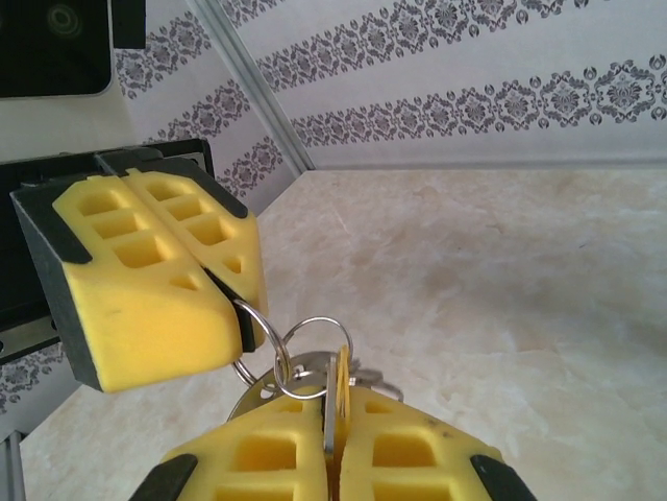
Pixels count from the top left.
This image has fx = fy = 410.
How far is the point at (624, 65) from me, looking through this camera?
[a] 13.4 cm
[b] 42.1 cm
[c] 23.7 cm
b

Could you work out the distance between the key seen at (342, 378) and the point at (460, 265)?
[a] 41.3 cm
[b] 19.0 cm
a

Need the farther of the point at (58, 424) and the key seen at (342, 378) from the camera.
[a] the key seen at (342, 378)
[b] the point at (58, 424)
b

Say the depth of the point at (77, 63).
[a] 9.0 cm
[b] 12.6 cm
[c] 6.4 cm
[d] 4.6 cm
b

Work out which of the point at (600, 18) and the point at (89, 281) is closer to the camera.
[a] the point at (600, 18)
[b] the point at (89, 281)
b

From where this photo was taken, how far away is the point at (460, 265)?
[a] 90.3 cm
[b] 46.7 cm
b

